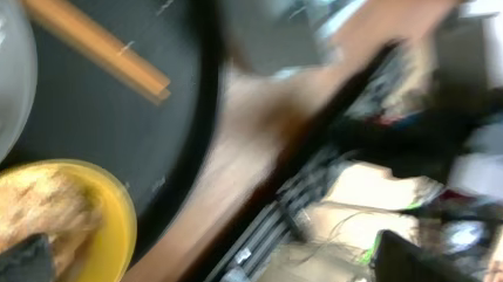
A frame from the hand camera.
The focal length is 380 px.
**Question:** I need the approach-axis distance from the fingertips to the yellow bowl seen at (111,247). Use cm. No need to be exact.
**Answer:** Something like 14 centimetres.

**Question:** how far sideways is the yellow bowl seen at (111,247) from the tool tip
Use cm. No need to be exact.
**Answer:** From here, 8 centimetres left.

